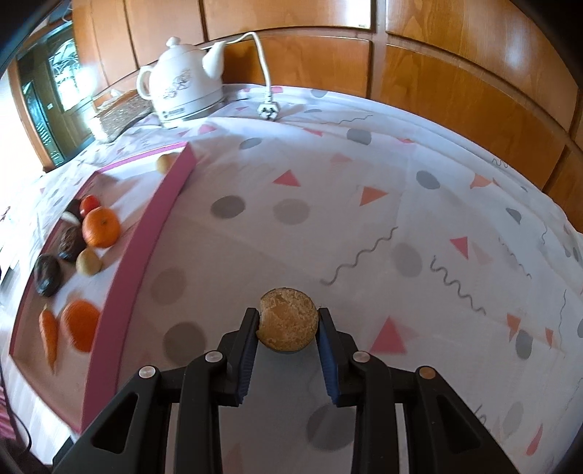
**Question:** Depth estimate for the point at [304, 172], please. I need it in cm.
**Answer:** 21 centimeters.

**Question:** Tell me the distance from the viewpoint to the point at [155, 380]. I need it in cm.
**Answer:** 6 centimeters.

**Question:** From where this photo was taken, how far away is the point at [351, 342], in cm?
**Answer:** 9 centimeters.

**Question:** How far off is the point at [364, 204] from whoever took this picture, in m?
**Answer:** 0.19 meters.

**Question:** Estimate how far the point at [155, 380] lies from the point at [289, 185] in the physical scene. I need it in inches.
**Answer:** 7 inches.

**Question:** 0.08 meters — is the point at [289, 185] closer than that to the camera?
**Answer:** Nope.

